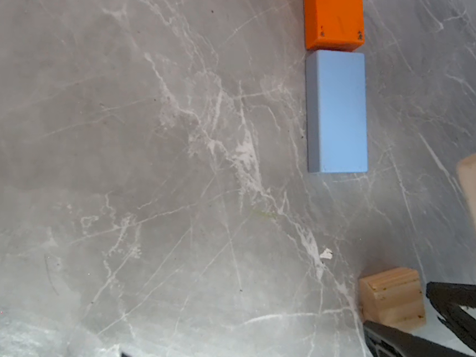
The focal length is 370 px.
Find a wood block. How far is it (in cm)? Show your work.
Pixel: (389, 291)
Edge pixels: (361, 304), (423, 296)
Apparent size = sqrt((423 - 361)**2 + (304 - 296)**2) = 63 px
True size ~ 3.4 cm
Depth = focal length * true size / apparent size = 370 * 3.4 / 63 = 20.0 cm
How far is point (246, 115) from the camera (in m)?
0.20
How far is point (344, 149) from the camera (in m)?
0.20
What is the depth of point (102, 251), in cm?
17.7
